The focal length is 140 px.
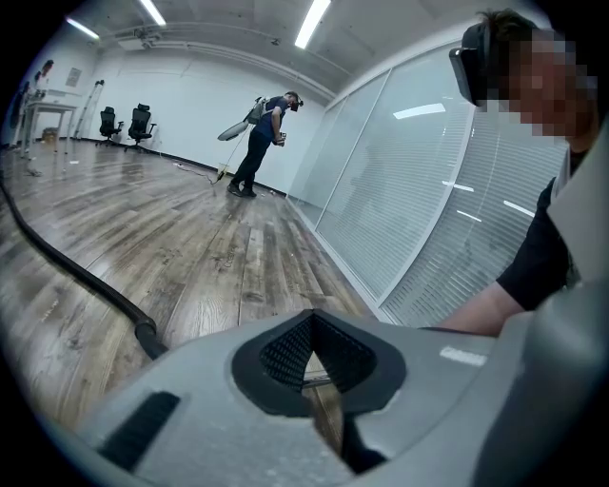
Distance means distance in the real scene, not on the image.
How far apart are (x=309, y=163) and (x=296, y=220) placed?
1.48 meters

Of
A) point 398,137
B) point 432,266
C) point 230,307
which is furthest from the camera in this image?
point 398,137

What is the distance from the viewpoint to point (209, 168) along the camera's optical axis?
276.3cm

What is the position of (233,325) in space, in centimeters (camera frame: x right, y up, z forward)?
(-23.0, -25.4, 37.0)

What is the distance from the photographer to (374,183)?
1.03m

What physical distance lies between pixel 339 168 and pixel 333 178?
130 mm

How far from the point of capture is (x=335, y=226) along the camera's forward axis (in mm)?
1359

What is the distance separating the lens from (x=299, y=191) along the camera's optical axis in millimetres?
2685

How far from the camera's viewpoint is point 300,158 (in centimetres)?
323.9

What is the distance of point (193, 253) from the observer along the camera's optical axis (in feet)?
1.77

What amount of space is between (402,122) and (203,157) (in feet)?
12.46

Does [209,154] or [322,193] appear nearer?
[322,193]

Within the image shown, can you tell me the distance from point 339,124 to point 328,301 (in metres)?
2.51

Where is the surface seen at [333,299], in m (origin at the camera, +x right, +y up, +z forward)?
(0.123, -0.299, 0.717)

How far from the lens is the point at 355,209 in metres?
1.17

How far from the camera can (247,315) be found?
1.404 ft

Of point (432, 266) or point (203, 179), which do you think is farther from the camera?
point (203, 179)

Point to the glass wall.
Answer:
(428, 190)
